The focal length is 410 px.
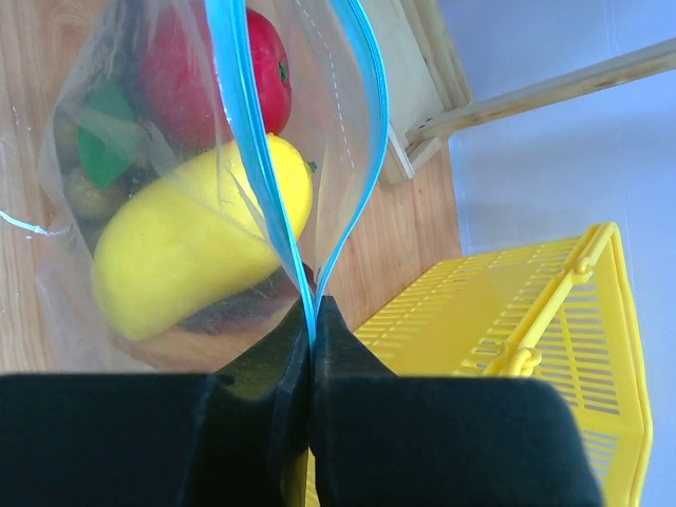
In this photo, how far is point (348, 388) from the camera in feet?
0.11

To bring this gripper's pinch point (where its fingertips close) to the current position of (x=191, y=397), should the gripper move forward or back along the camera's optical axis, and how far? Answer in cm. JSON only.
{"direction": "back", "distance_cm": 11.7}

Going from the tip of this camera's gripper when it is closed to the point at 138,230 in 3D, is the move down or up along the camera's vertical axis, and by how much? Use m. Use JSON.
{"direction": "up", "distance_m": 0.028}

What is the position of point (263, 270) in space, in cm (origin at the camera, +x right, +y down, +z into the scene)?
(-3.1, 0.9, 18.0)

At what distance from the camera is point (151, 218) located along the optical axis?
17.9cm

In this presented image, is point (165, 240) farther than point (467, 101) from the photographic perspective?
No

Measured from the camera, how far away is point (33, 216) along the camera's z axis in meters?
0.30

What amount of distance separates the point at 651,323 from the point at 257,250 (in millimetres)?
594

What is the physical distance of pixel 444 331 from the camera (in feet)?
1.31

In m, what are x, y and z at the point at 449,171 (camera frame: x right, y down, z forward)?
(0.193, -0.133, 0.692)

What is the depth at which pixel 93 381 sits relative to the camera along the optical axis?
0.03 meters

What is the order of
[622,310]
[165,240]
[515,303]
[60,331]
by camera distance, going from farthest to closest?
1. [622,310]
2. [515,303]
3. [60,331]
4. [165,240]

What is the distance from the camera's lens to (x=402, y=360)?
1.242 feet

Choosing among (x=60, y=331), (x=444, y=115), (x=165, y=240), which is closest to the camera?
(x=165, y=240)

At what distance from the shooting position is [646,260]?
0.54 m

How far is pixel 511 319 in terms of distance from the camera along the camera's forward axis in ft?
1.20

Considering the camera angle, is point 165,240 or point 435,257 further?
point 435,257

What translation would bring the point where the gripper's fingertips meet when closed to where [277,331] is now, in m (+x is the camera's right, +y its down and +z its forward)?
(-0.008, 0.001, -0.043)

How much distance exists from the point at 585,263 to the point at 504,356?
158 mm

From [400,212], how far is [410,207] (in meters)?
0.03

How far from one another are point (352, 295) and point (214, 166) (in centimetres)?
36.3

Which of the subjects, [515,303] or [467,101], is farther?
[467,101]

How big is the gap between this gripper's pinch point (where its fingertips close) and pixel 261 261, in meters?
0.04

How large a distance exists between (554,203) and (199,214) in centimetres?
58.3

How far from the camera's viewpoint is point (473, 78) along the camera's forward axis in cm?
66.8

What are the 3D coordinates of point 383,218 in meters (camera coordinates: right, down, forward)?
(0.068, -0.045, 0.568)

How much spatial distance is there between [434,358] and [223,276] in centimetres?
24.1
